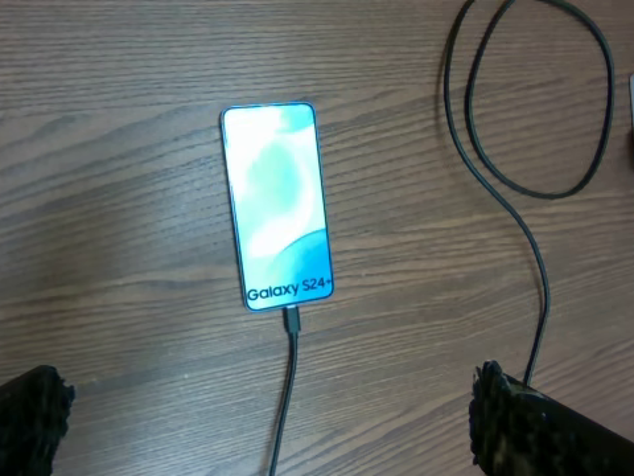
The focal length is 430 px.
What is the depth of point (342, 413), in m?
0.372
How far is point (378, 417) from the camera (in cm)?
38.3
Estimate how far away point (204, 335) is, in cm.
33.5
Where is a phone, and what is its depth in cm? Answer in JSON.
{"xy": [271, 144], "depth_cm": 33.2}
